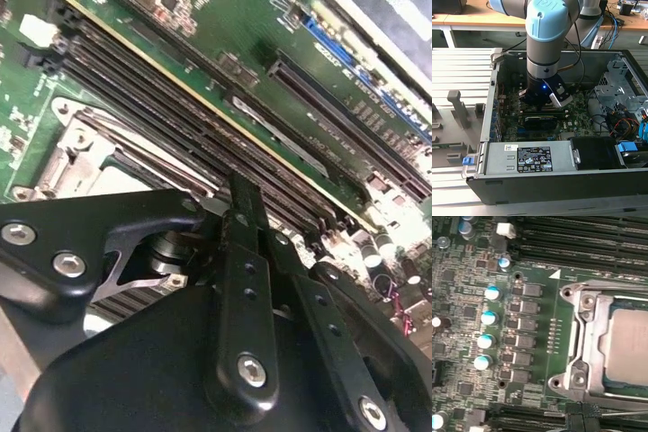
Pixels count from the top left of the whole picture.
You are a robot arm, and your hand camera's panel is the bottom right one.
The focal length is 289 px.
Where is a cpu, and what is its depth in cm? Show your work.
Location: (639, 346)
Edge pixels: (631, 384), (643, 311)
Size in the image = sqrt((643 - 631)**2 + (384 - 311)**2) = 74 px
Physical size ~ 4.5 cm
Distance = focal length * physical size / size in the image = 289 * 4.5 / 74 = 17.6 cm
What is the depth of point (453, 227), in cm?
18.5
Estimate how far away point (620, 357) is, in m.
0.171
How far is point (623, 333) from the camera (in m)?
0.173
